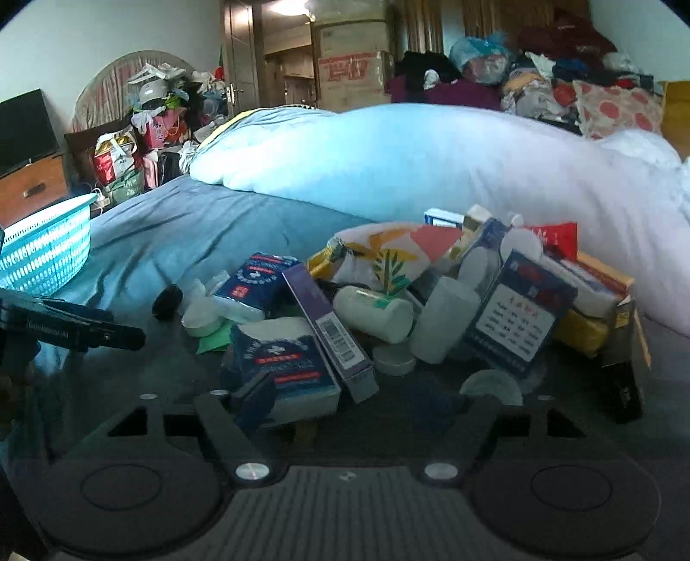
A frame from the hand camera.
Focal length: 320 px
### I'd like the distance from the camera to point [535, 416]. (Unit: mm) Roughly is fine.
About 67 mm

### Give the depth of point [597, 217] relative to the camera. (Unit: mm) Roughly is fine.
About 291 mm

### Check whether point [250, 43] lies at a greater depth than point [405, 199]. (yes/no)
Yes

